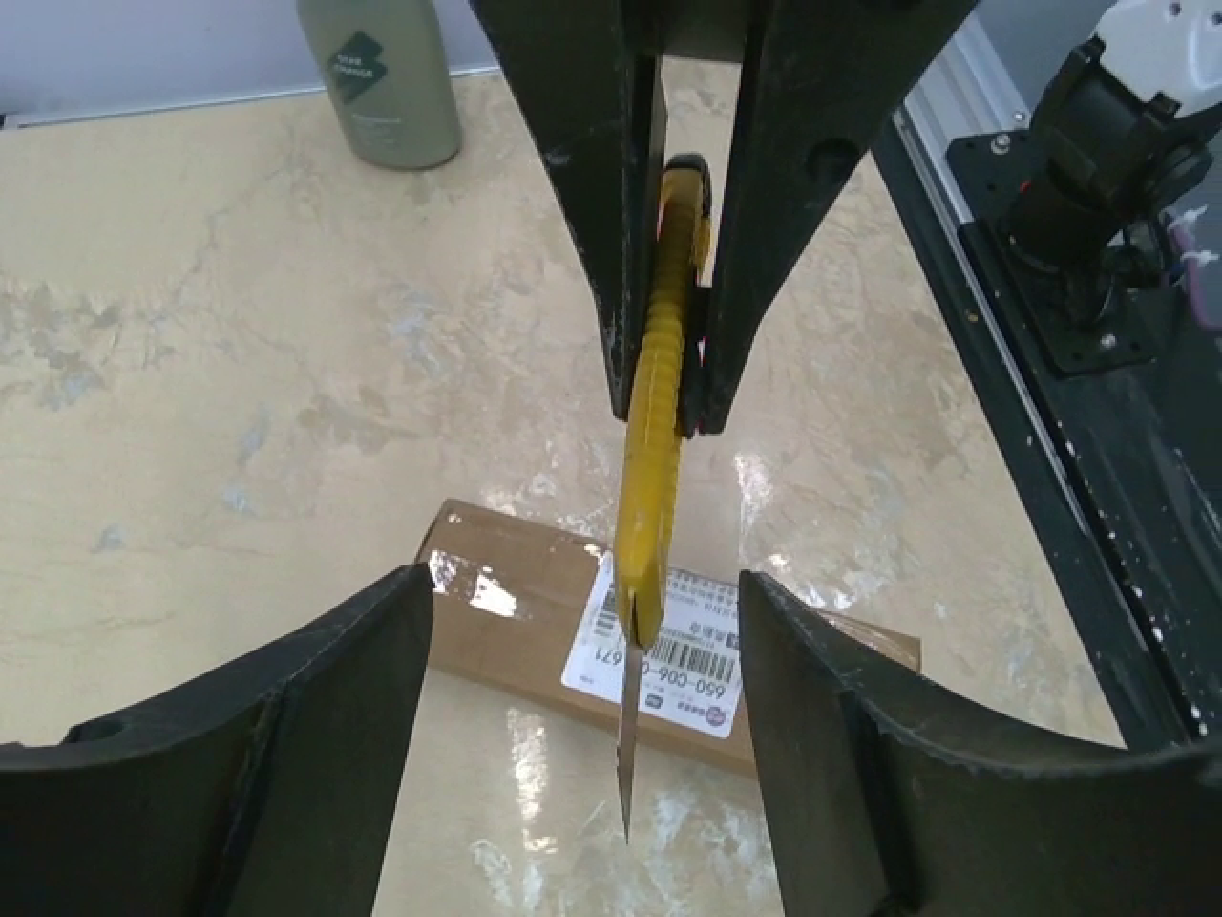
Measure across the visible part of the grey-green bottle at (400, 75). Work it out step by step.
Physical size ≈ 8.0 cm
Endpoints: (328, 92), (447, 65)
Size in the image = √((447 − 328)² + (92 − 65)²) = 122 px
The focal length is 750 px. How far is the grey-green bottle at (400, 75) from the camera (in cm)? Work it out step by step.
Depth = focal length × physical size / size in the image = 750 × 8.0 / 122 = 49.2 cm
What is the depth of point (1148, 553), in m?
0.421
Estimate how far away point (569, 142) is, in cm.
11.4
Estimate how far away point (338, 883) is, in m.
0.099
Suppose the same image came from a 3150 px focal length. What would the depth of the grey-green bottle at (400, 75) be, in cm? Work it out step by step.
Depth = focal length × physical size / size in the image = 3150 × 8.0 / 122 = 206.6 cm
